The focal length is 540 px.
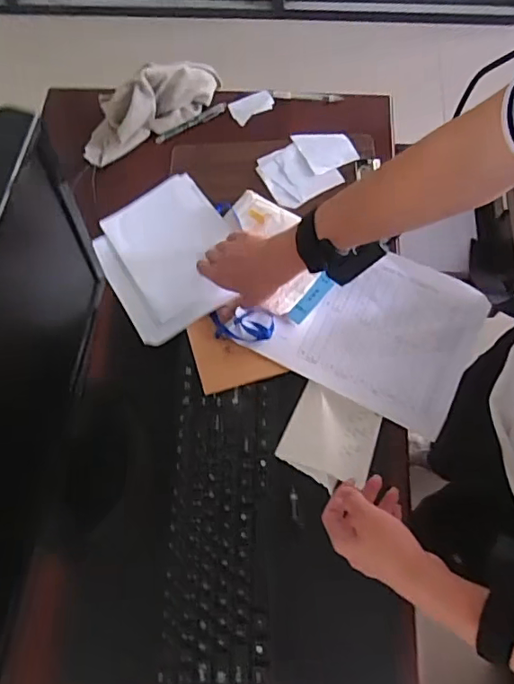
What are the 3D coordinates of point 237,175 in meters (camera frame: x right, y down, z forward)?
(-0.031, -0.268, 0.836)

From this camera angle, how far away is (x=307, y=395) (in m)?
0.68

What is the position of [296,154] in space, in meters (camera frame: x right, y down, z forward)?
(0.061, -0.294, 0.817)

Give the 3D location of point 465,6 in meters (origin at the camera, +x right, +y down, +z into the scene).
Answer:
(0.700, -1.137, 1.737)

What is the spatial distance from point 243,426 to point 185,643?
233mm

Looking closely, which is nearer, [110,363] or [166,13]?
[110,363]

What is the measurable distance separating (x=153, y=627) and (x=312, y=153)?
66.2 centimetres

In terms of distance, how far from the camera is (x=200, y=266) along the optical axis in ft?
2.34

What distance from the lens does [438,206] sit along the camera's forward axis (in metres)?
0.43

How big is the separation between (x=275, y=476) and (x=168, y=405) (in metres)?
0.16

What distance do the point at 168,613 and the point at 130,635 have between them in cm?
4.2

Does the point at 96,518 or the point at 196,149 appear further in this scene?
the point at 196,149

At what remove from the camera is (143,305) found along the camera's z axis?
72.6 centimetres

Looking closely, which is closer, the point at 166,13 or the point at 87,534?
the point at 87,534

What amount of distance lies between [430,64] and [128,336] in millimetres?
1776

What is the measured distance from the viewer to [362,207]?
0.47 m

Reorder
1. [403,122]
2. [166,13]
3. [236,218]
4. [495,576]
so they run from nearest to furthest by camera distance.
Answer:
1. [495,576]
2. [236,218]
3. [166,13]
4. [403,122]

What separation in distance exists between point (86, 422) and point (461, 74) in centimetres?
189.1

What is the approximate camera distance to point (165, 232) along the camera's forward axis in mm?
789

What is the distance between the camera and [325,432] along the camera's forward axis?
66.7 centimetres

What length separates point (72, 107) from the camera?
0.89m

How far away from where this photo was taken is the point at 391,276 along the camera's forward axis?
727 millimetres

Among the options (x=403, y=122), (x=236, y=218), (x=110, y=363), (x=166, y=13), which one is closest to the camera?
(x=110, y=363)
